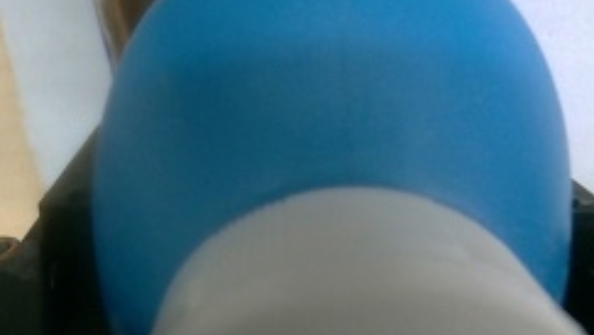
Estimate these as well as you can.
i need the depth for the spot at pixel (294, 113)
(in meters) Approximately 0.074 meters.
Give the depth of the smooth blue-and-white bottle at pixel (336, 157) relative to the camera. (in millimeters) The depth is 74 millimeters.
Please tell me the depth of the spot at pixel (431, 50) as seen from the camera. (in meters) Roughly 0.078 meters from the viewpoint.
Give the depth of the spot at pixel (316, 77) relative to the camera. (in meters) 0.075 meters from the camera.
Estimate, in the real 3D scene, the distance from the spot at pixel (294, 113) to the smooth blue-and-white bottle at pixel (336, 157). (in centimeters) ~0.8 centimeters
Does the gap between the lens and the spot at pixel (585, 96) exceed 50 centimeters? no
